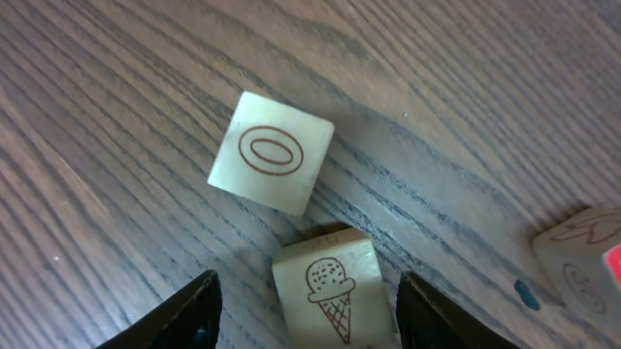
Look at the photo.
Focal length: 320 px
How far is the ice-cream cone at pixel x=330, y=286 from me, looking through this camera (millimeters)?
89mm, roughly.
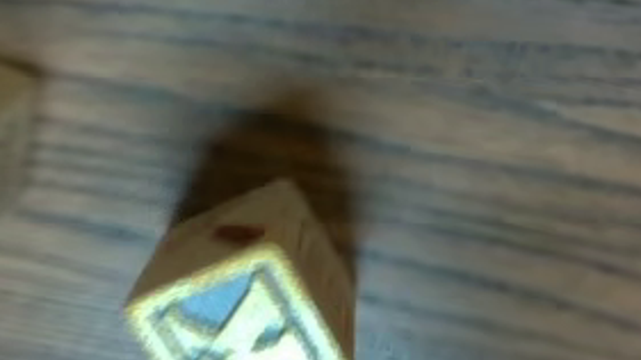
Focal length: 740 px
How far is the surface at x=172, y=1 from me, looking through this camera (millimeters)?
132mm, roughly.
